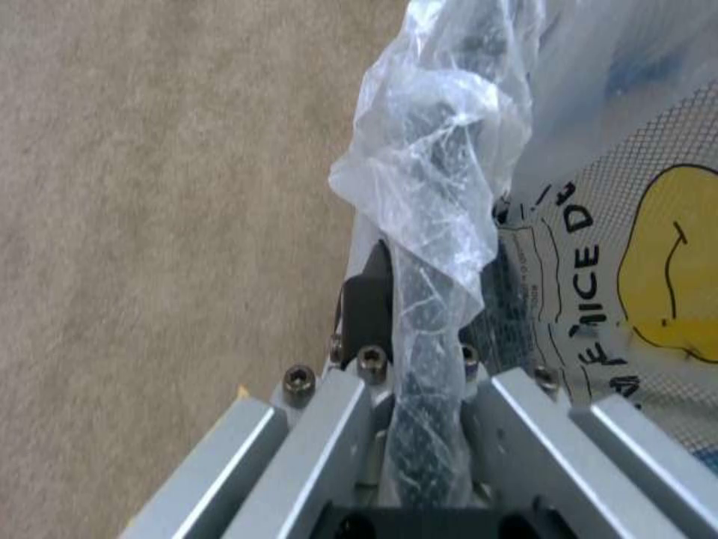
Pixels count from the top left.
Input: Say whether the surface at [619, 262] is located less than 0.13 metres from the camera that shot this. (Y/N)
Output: N
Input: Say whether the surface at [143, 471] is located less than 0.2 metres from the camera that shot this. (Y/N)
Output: N
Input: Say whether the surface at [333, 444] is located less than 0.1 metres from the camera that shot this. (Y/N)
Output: Y
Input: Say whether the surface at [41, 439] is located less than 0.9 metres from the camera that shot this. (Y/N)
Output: Y
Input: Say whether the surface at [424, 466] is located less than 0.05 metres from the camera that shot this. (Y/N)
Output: N
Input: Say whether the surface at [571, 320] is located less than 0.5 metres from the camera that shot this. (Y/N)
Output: Y
